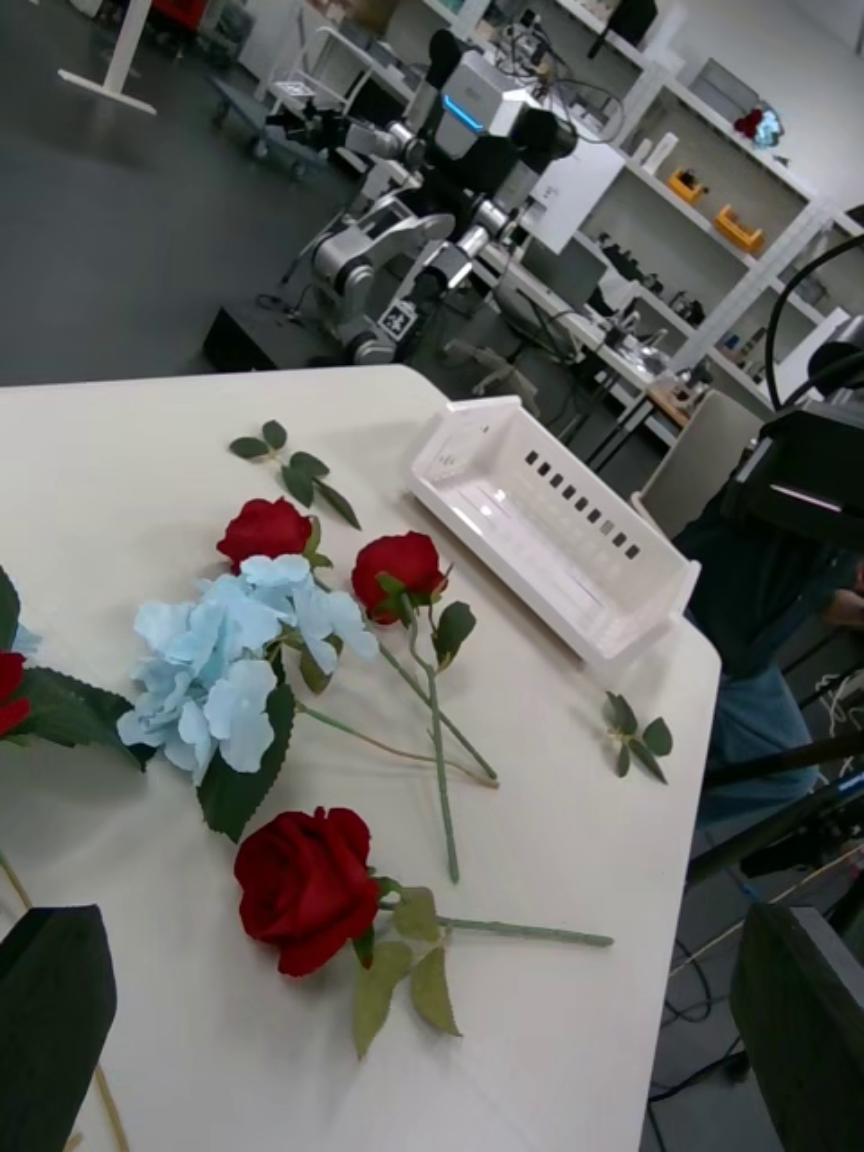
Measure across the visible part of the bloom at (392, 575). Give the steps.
Physical span ≈ 8.5 cm
Edges: (359, 596), (436, 549)
Span in pixels = √((436 - 359)² + (596 - 549)²) = 90 px
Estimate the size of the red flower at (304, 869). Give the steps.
Physical span ≈ 7.9 cm
Edges: (297, 813), (317, 966)
Span in pixels = √((317 - 297)² + (966 - 813)²) = 154 px
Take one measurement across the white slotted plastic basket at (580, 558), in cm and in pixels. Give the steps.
Physical span ≈ 36.3 cm
Edges: (433, 420), (661, 632)
Span in pixels = √((661 - 433)² + (632 - 420)²) = 311 px
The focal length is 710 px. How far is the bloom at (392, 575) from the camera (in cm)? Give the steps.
Depth = focal length × physical span / span in pixels = 710 × 8.5 / 90 = 67.1 cm
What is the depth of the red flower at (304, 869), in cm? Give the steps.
Depth = focal length × physical span / span in pixels = 710 × 7.9 / 154 = 36.4 cm
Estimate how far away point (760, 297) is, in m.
5.204
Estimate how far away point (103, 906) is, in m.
0.359
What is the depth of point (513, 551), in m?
0.940
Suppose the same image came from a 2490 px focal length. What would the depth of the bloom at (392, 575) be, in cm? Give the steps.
Depth = focal length × physical span / span in pixels = 2490 × 8.5 / 90 = 235.2 cm
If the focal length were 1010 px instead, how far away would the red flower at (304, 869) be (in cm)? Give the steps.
Depth = focal length × physical span / span in pixels = 1010 × 7.9 / 154 = 51.8 cm
